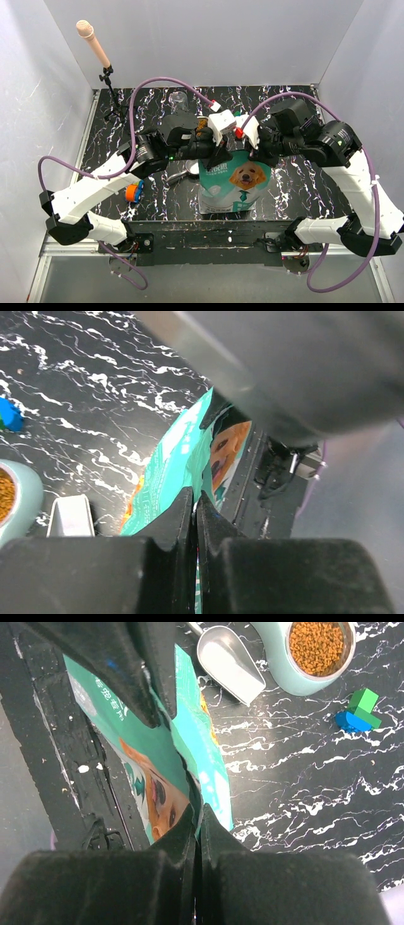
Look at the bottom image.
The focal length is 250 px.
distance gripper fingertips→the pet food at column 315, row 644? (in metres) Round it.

about 0.44 meters

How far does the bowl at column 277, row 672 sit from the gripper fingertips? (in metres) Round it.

about 0.40 meters

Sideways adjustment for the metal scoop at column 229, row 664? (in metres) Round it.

0.05 meters to the right

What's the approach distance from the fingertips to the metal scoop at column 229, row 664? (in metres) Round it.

about 0.36 meters

